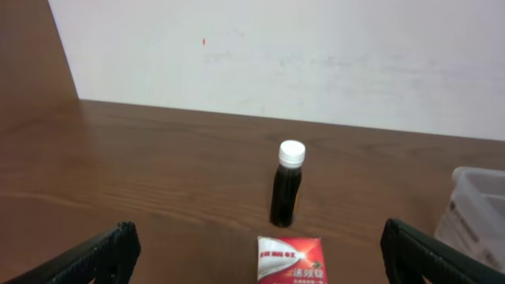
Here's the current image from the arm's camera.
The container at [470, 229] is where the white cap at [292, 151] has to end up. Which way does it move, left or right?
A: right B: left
A
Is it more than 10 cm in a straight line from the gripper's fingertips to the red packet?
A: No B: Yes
B
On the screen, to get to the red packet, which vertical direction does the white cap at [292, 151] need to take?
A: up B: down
B
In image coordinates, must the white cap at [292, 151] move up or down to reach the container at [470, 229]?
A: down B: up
A
